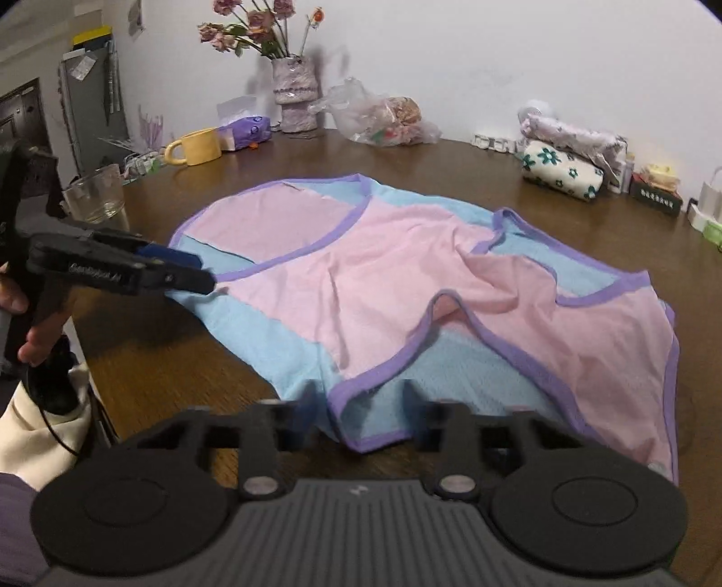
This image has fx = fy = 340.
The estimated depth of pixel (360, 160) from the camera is 0.56m.
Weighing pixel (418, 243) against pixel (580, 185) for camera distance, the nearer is pixel (418, 243).
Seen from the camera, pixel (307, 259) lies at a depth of 0.28m.
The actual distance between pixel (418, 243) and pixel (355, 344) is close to 0.13m.
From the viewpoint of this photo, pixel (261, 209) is 0.39m away.
